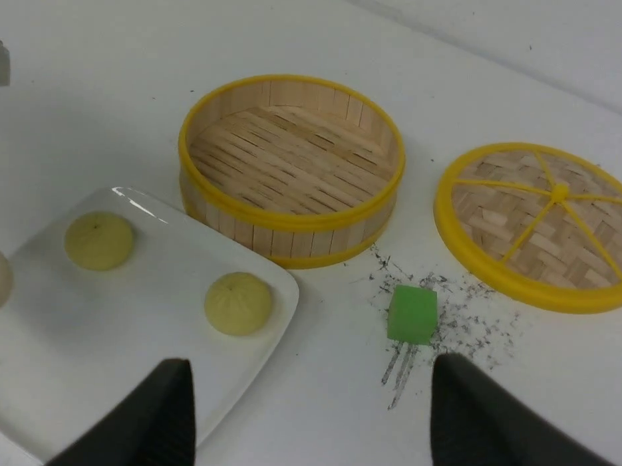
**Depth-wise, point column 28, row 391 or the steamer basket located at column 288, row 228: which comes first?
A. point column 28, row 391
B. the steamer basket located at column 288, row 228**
A.

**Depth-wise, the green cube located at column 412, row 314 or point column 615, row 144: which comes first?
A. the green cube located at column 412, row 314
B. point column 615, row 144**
A.

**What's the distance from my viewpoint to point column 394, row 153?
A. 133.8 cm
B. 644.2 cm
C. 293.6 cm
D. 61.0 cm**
D.

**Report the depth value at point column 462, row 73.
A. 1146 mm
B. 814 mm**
B.

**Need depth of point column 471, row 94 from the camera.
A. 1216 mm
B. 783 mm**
B.

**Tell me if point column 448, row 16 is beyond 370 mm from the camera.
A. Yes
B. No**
A.

